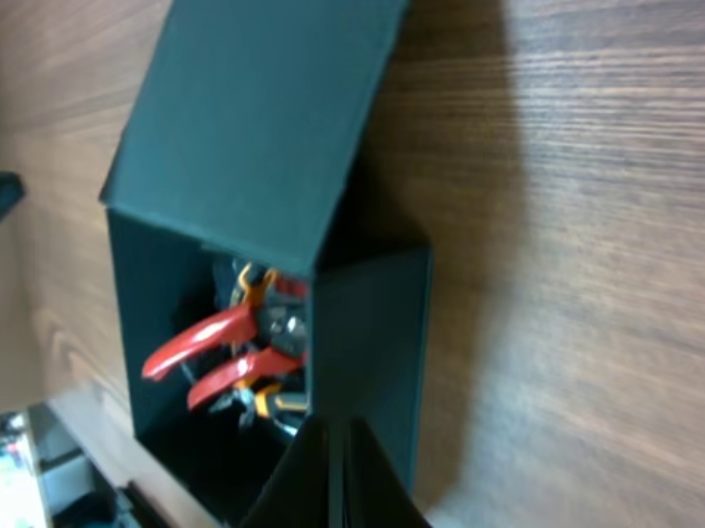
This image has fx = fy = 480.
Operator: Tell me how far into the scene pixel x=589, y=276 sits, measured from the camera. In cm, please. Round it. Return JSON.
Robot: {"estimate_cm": 19}
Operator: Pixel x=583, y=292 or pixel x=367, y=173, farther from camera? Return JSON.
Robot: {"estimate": "pixel x=367, y=173"}
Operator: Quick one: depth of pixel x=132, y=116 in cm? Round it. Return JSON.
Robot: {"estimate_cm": 29}
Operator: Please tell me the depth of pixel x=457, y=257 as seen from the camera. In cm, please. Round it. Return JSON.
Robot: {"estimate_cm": 22}
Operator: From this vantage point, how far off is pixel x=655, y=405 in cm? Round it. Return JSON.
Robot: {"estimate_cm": 18}
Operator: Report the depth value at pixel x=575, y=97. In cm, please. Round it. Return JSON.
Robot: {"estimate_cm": 18}
